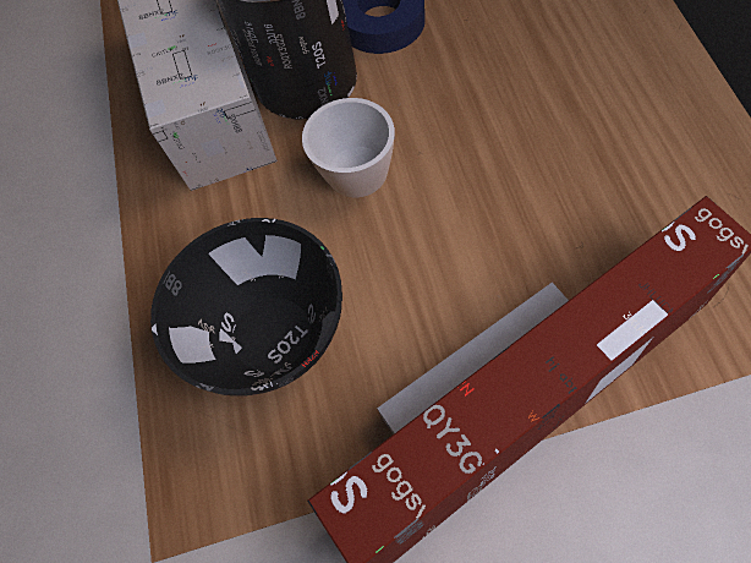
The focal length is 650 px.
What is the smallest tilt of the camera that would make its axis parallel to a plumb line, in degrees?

26°.

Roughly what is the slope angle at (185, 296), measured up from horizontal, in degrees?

67°.

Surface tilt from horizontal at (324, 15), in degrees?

90°.

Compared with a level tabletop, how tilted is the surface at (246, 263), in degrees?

61°.

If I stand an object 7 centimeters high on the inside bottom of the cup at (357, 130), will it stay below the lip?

Nope.

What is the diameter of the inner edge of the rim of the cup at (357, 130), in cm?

5 centimeters.

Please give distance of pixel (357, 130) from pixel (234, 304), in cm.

14 centimeters.

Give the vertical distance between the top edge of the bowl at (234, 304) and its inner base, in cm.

5 centimeters.

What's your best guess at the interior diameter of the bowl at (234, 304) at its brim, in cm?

9 centimeters.

